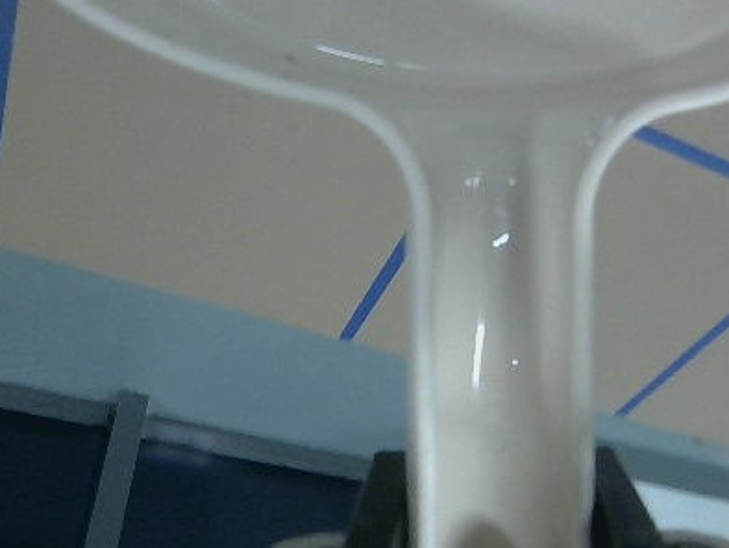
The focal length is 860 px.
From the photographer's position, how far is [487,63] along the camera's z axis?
0.18 m

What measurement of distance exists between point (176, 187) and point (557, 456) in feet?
1.30

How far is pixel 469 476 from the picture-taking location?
13.4 cm

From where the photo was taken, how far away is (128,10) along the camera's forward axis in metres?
0.16

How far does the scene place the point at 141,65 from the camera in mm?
438

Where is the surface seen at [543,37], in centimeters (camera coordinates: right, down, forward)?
(3.8, -5.0, 18.2)

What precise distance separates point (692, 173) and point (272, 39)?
0.36 m

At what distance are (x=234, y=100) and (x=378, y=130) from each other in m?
0.32

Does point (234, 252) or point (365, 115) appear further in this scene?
point (234, 252)

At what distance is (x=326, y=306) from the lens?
0.57 m

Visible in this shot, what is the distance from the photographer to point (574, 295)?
0.14m

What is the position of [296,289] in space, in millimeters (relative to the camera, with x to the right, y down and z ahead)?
(-43, 10, 557)

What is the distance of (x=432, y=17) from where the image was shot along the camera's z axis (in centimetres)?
18.4

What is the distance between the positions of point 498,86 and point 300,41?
45 millimetres

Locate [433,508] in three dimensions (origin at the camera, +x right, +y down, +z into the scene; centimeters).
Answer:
(1.1, 3.7, 13.3)

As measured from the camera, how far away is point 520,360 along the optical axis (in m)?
0.14

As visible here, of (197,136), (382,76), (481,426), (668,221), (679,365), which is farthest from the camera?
(679,365)

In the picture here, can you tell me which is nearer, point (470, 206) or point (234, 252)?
point (470, 206)

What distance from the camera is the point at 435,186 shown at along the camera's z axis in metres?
0.14

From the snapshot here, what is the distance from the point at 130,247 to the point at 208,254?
0.05 metres

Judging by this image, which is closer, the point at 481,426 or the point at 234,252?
the point at 481,426

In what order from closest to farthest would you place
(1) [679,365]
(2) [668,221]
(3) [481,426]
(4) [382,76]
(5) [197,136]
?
1. (3) [481,426]
2. (4) [382,76]
3. (5) [197,136]
4. (2) [668,221]
5. (1) [679,365]

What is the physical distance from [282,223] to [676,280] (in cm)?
25.7
